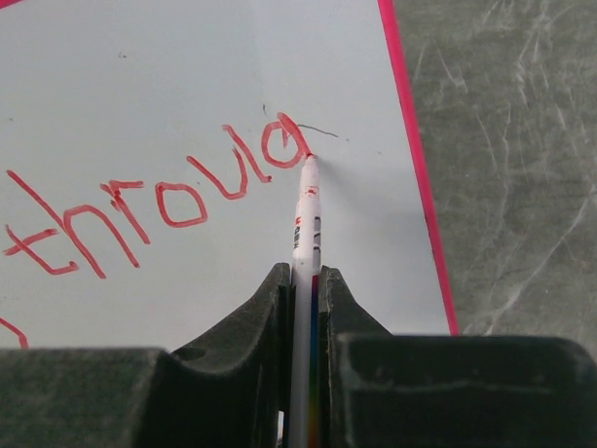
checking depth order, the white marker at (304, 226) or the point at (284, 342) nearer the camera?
It's the point at (284, 342).
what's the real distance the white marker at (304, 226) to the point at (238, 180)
I'd say 4.7 centimetres.
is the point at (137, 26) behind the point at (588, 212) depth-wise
no
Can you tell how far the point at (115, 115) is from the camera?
Somewhere near 16.2 centimetres.
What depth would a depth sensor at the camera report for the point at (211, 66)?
Around 15.8 centimetres.
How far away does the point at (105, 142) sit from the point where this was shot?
Somewhere near 16.7 centimetres.
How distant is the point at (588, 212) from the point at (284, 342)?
Straight line: 34.2 centimetres.
